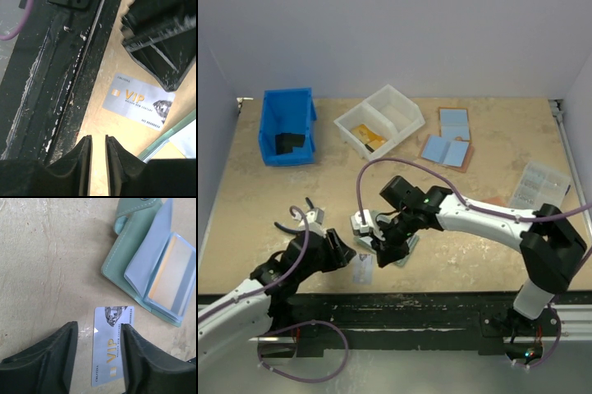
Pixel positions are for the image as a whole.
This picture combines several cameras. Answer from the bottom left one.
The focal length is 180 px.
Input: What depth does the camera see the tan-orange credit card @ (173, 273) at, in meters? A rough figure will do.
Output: The camera is 0.21 meters from the tan-orange credit card @ (173, 273).
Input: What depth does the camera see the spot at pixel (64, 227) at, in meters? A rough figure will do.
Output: The camera is 0.16 meters from the spot at pixel (64, 227).
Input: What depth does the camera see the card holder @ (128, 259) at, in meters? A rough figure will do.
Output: The camera is 0.16 meters from the card holder @ (128, 259).
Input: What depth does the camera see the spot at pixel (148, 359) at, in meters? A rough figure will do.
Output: The camera is 0.07 meters from the spot at pixel (148, 359).
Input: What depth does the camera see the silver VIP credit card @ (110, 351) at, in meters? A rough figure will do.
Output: The camera is 0.19 meters from the silver VIP credit card @ (110, 351).
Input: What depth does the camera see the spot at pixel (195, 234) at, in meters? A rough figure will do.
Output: The camera is 0.26 meters from the spot at pixel (195, 234).
